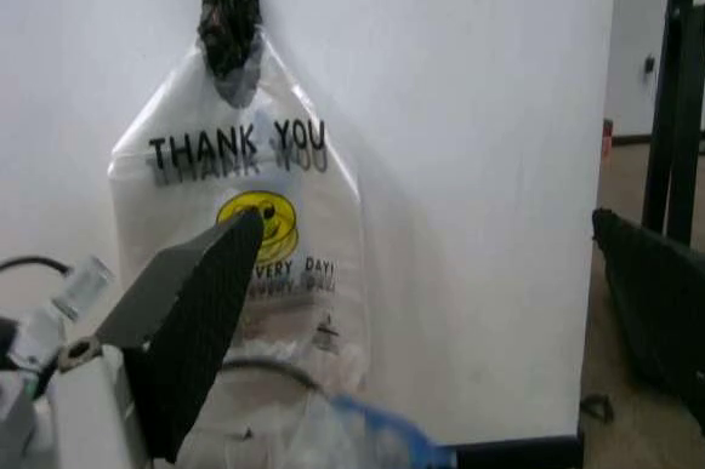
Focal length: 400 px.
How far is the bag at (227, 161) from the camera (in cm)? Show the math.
Real size ≈ 27.7 cm
Opposite edges: (109, 176), (335, 148)
Apparent size = √((335 - 109)² + (176 - 148)²) = 228 px
Distance = focal length × real size / apparent size = 400 × 27.7 / 228 = 48.6 cm
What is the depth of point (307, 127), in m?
0.495
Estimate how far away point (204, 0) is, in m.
0.490
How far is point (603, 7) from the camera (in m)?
0.520
